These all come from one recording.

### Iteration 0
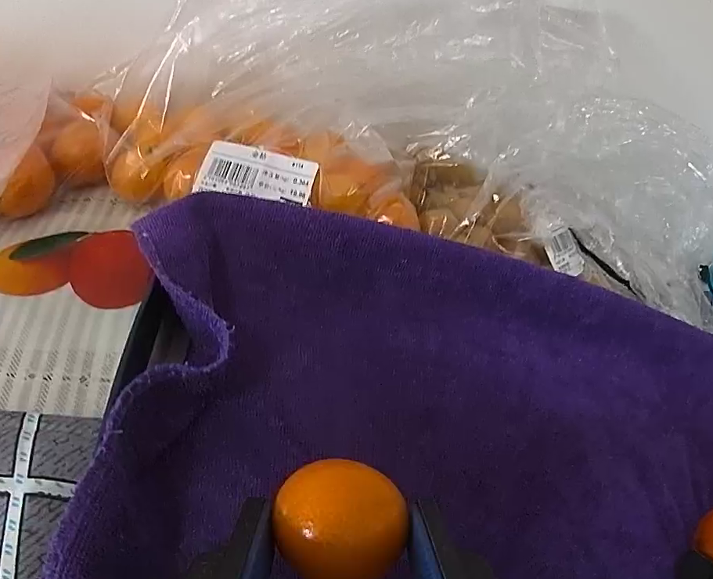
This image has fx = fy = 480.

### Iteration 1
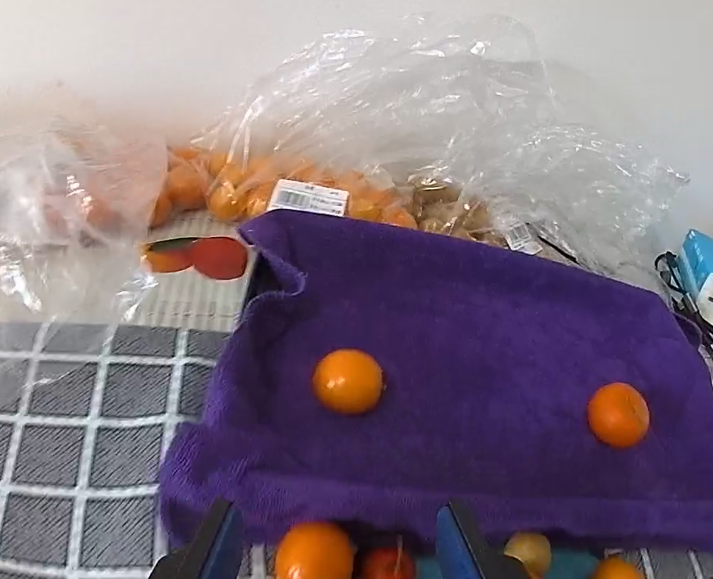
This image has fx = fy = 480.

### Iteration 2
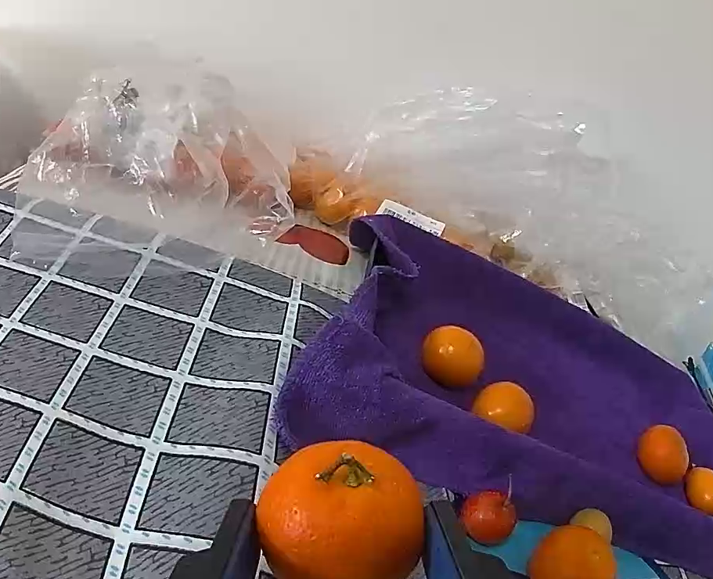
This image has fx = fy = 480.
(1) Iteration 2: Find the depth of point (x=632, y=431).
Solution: Depth: 30.5 centimetres.
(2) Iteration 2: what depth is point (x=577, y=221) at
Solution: 45.9 centimetres, roughly.
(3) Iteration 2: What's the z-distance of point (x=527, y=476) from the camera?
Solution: The depth is 18.5 centimetres.
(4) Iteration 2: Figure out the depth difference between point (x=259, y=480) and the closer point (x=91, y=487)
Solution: I'd say 2.2 centimetres.
